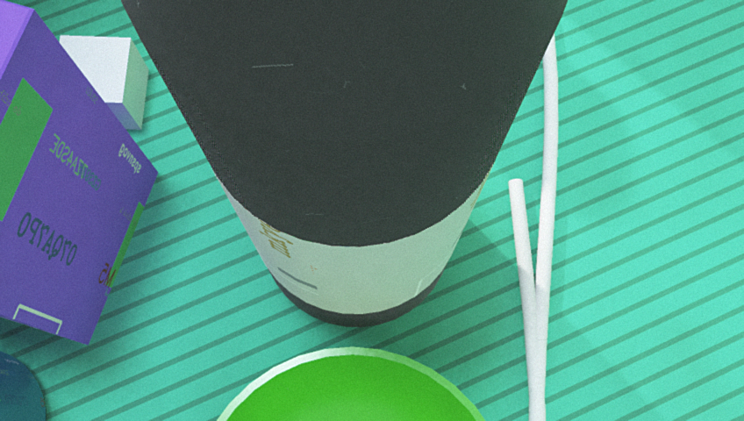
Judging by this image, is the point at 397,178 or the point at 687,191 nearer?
the point at 397,178

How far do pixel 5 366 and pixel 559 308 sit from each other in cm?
23.9

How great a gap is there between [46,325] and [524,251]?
0.672 feet

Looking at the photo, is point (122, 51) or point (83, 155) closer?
point (83, 155)

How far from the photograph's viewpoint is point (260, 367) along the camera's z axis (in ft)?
1.17

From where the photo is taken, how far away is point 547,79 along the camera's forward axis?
0.39 m

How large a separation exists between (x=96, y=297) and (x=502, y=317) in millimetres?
181

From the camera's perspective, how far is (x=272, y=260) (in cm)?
27.2

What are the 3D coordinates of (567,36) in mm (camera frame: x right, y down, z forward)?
(99, -88, 403)

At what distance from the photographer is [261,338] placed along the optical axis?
35.9 centimetres

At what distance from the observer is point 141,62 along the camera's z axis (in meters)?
0.38

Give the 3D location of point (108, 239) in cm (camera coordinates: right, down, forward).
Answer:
(-11.4, 1.3, 34.4)

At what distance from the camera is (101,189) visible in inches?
12.65

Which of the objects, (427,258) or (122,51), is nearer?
(427,258)

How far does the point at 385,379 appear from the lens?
1.090 feet

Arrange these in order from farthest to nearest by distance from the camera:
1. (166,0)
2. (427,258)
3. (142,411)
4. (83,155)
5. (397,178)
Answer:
(142,411)
(83,155)
(427,258)
(397,178)
(166,0)

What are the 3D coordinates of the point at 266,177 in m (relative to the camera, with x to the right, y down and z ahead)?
(-0.022, -0.007, 0.167)

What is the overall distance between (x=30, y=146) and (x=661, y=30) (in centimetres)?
30.4

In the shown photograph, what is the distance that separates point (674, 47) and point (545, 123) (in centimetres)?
8.1

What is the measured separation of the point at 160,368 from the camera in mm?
355

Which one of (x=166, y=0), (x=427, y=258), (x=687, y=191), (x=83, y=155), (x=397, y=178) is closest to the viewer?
(x=166, y=0)

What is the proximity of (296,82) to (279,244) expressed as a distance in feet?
0.35

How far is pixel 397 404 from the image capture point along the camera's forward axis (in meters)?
0.34
